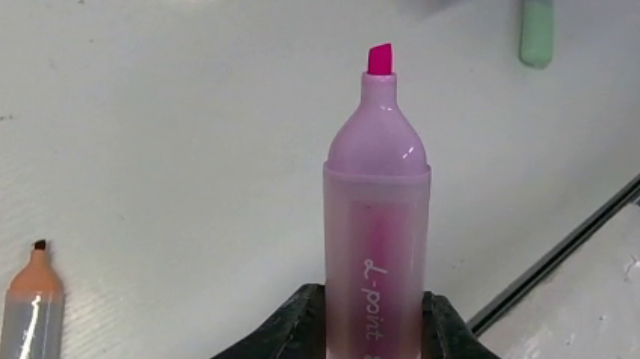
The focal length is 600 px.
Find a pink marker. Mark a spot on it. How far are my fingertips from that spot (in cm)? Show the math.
Where the fingertips would meet: at (372, 302), depth ≈ 14.9 cm
Pink marker: at (375, 171), depth ≈ 12.3 cm
Forward = object depth − fingertip depth = 12.3 − 14.9 = -2.6 cm
Right of the fingertips ≈ 0.2 cm
Down from the fingertips ≈ -3.0 cm
Distance = √(forward² + right² + down²) = √((-2.6)² + 0.2² + (-3.0)²) = 4.0 cm
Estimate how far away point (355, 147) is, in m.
0.123
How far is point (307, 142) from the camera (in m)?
0.360
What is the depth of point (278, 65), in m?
0.361
